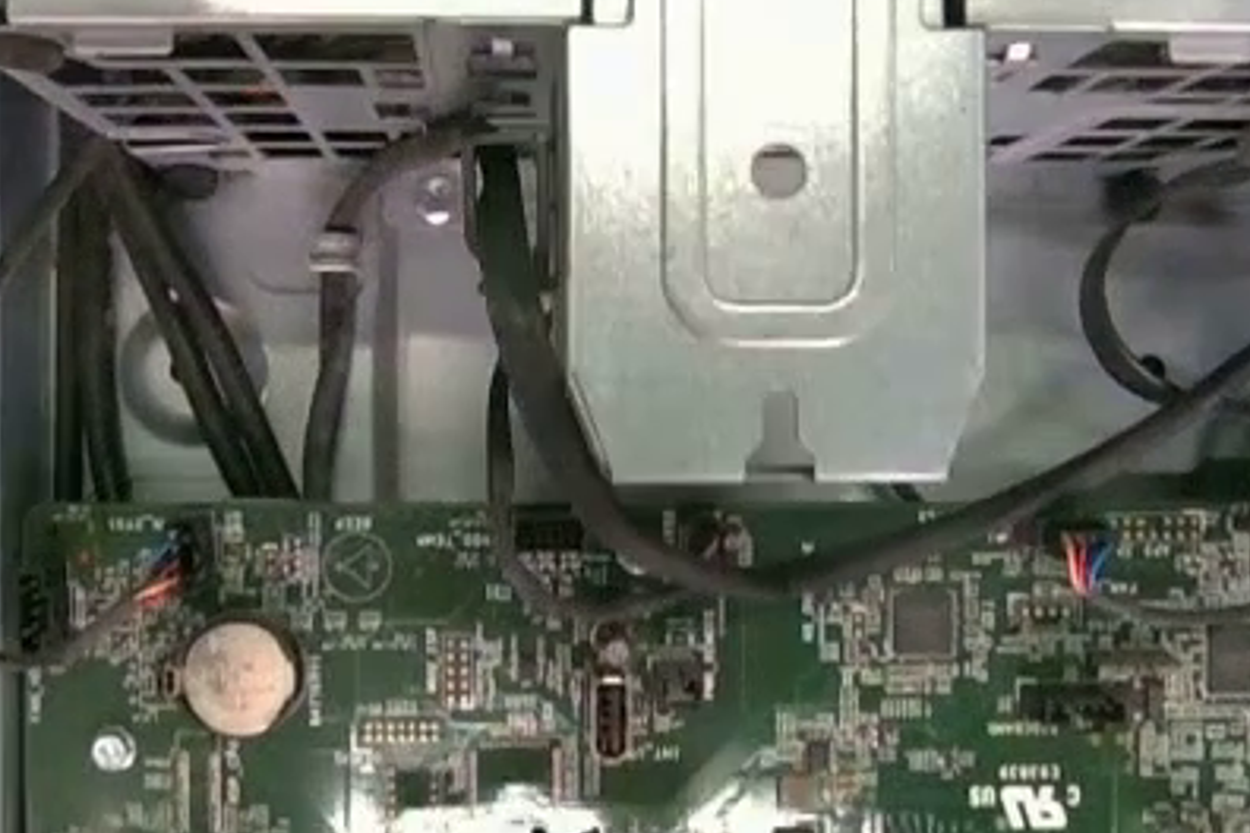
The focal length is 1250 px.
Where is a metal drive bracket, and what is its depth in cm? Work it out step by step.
Position in the image: (778, 96)
Endpoints: (569, 100), (980, 100)
Apparent size = 980 − 569 = 411 px
Real size ≈ 4.8 cm
Depth = focal length × real size / apparent size = 1250 × 4.8 / 411 = 14.6 cm
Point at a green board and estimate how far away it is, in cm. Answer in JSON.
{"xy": [948, 752], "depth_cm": 22.9}
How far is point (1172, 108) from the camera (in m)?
0.188
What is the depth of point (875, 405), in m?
0.145
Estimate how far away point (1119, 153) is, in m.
0.224
